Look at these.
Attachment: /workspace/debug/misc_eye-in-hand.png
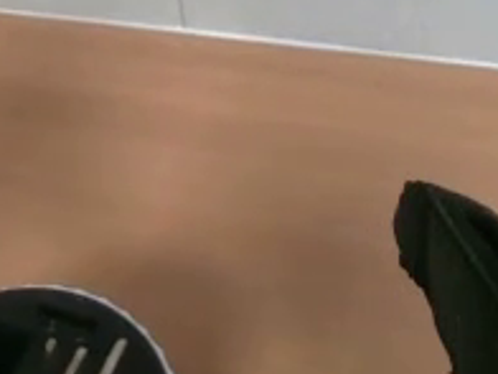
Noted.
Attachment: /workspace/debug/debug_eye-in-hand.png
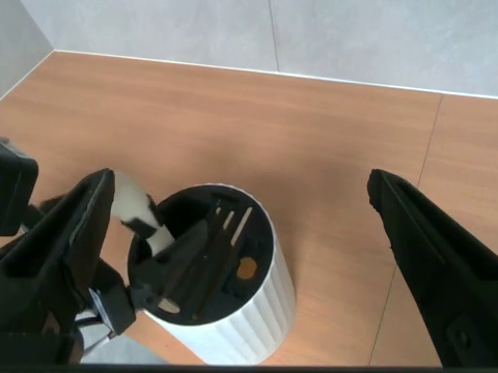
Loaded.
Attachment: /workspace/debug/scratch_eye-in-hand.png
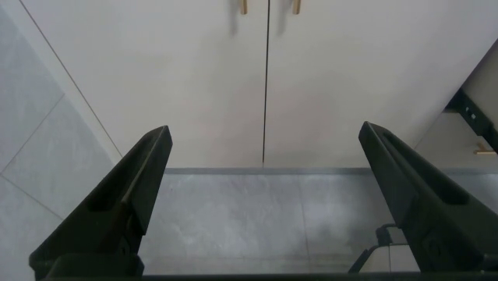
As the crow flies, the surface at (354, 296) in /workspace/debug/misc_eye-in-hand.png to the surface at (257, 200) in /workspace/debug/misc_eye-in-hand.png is 0.114 m.
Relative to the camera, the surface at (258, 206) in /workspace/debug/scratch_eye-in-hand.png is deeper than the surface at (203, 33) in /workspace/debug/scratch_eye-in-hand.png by 0.394 m.
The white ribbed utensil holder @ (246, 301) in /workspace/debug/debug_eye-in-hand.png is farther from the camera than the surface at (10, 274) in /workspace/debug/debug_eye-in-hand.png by 0.223 m.
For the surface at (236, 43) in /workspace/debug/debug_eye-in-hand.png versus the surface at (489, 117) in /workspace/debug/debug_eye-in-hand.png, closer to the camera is the surface at (489, 117) in /workspace/debug/debug_eye-in-hand.png.
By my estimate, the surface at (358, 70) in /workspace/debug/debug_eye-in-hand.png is 0.639 m from the camera.
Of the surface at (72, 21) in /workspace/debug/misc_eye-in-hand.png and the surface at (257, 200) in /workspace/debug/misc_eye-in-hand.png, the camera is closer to the surface at (257, 200) in /workspace/debug/misc_eye-in-hand.png.
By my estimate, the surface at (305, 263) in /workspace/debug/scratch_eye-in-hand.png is 0.725 m from the camera.
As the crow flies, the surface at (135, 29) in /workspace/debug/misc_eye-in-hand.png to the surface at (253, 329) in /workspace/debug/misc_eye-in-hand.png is 0.349 m.
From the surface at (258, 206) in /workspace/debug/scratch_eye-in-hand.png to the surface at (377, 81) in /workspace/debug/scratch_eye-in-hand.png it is 0.524 m.
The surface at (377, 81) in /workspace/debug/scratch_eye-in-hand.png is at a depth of 0.522 m.
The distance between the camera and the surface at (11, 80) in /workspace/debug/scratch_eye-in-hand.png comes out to 0.437 m.
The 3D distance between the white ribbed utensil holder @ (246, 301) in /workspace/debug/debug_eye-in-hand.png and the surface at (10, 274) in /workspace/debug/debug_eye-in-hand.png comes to 0.242 m.
